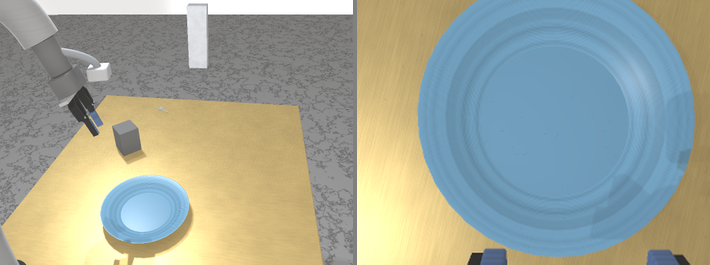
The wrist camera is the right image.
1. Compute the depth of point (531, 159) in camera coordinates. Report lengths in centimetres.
around 32 centimetres
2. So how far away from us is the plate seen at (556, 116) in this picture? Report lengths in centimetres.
around 33 centimetres
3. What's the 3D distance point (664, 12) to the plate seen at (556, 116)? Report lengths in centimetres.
around 13 centimetres
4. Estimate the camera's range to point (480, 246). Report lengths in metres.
around 0.31 metres
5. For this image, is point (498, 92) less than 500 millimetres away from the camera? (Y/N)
Y
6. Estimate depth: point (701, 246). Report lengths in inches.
around 13 inches
